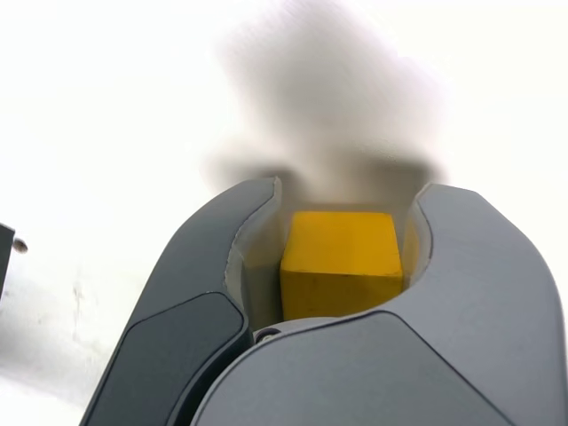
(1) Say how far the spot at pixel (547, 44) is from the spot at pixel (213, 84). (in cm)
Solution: Just about 12.5 cm.
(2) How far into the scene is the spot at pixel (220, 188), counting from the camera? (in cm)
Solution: 16.5 cm from the camera.
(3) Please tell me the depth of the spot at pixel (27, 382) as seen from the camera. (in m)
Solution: It's 0.265 m away.
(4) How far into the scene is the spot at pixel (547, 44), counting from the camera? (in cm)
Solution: 12.4 cm.
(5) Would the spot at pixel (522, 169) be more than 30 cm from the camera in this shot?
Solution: no
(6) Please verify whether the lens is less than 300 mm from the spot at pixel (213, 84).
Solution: yes
